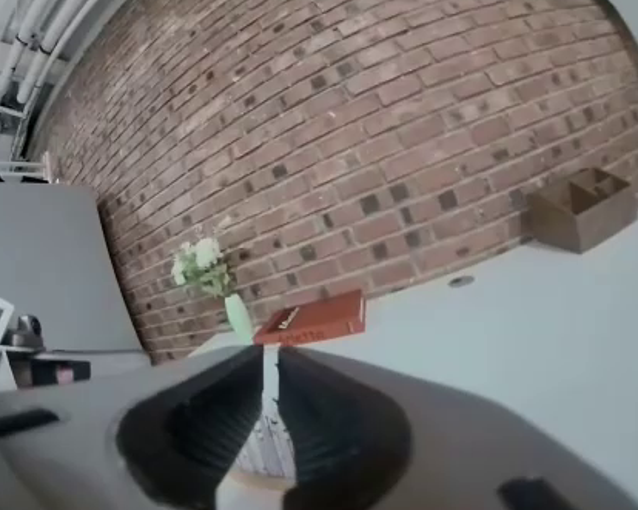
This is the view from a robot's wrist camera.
- In this picture, how far from the camera is point (x=114, y=315)?
A. 0.360 m
B. 0.683 m
- B.
- What is the distance between the camera and point (x=153, y=162)?
A. 0.358 m
B. 0.194 m
C. 0.105 m
D. 0.661 m
- D.
- distance from camera to point (x=389, y=301)?
A. 0.541 m
B. 1.081 m
- A.
